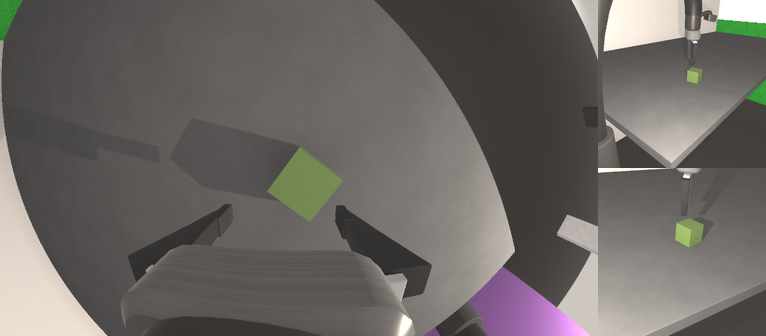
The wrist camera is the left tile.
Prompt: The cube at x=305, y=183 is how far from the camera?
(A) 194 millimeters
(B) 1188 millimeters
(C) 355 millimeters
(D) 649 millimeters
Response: (A)

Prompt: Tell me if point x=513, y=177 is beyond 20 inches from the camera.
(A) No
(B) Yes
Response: (B)

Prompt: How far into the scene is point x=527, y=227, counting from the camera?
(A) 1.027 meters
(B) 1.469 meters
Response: (A)

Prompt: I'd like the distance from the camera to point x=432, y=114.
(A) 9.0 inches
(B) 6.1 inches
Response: (A)

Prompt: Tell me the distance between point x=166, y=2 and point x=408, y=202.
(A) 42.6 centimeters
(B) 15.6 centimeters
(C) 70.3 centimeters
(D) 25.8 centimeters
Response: (A)

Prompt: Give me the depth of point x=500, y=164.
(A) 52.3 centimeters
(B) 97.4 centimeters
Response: (B)

